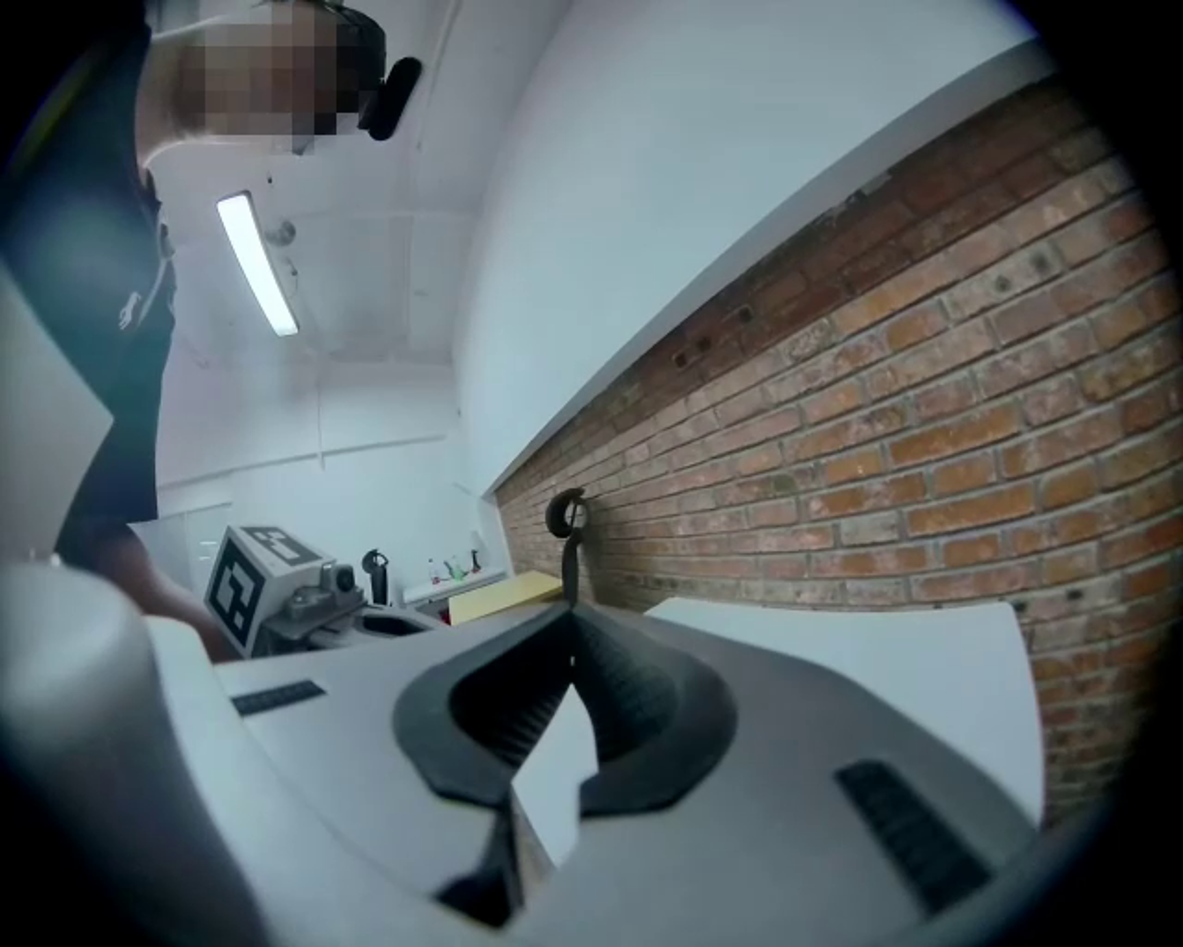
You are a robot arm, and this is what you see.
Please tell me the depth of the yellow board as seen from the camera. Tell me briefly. Somewhere near 140.3cm.
